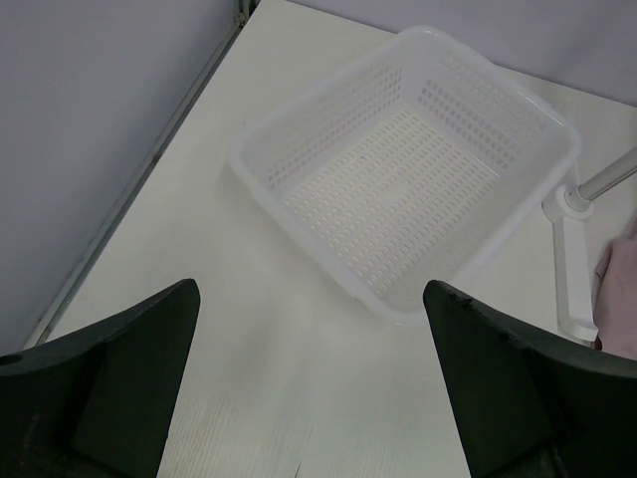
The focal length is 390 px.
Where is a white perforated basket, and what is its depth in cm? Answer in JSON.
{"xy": [403, 168], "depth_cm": 52.5}
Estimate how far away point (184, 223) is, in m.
0.462
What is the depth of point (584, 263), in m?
0.475
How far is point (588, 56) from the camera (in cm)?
59.6
